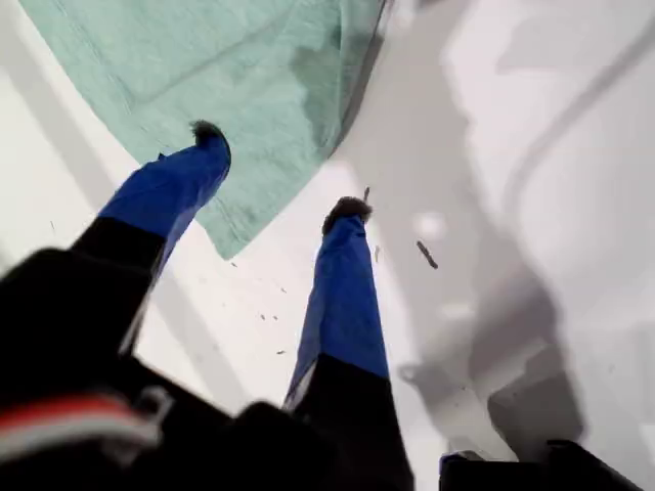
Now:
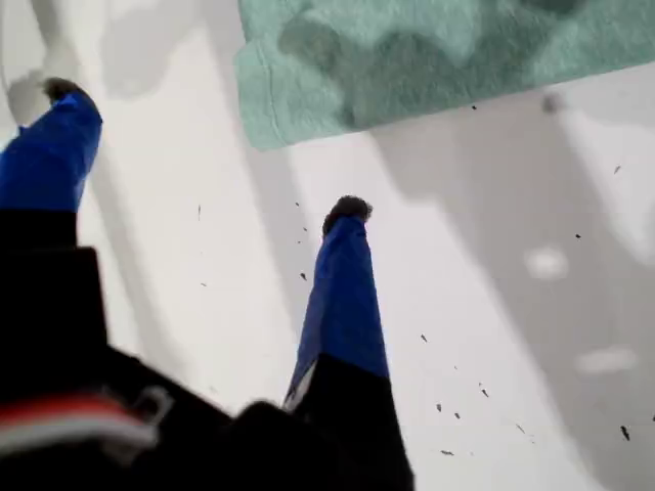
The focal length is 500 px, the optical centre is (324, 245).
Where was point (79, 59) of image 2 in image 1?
out of view
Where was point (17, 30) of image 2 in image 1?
out of view
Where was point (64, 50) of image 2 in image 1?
out of view
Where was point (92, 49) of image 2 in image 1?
out of view
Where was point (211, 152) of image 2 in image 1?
[24, 150]
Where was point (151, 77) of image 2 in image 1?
out of view
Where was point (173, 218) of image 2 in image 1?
[19, 221]
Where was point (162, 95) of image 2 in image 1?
out of view
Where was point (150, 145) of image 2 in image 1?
out of view
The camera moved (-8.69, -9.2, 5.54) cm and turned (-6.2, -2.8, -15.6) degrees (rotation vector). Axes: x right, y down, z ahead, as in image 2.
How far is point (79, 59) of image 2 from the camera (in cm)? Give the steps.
In image 1: out of view, so can't triangulate
Depth ~ 28.9 cm
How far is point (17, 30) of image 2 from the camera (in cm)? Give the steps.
In image 1: out of view, so can't triangulate
Depth ~ 31.0 cm
